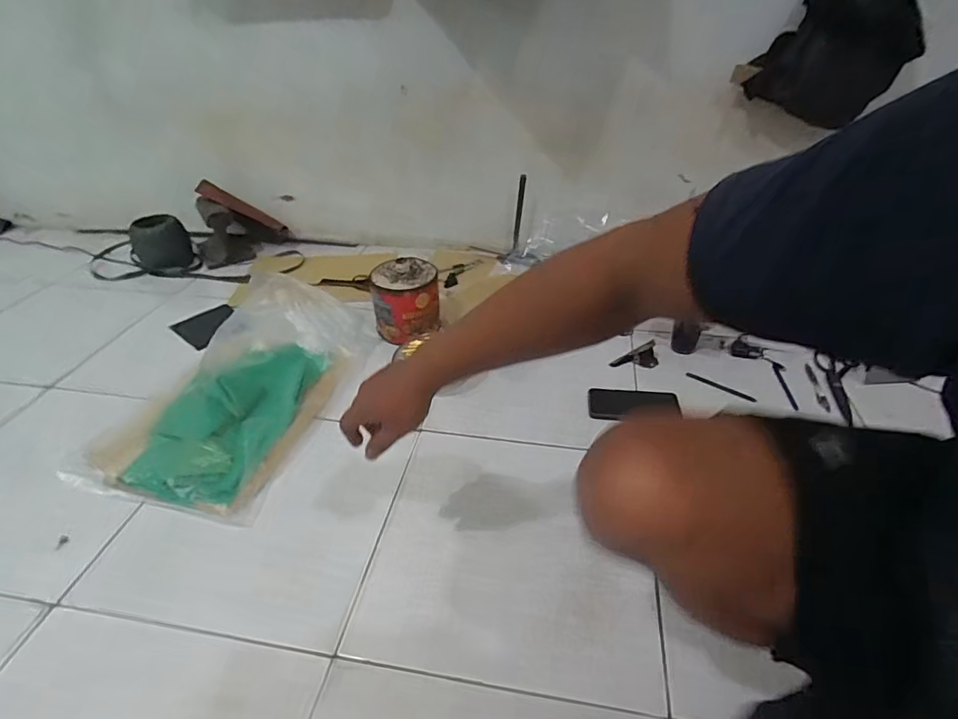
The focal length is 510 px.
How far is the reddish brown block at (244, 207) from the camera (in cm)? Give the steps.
Endpoints: (198, 185), (283, 232)
Physical size: about 29.7 cm
Apparent size = sqrt((283 - 198)^2 + (232 - 185)^2) = 97 px
Distance from the camera = focal length * physical size / apparent size = 510 * 29.7 / 97 = 156.2 cm
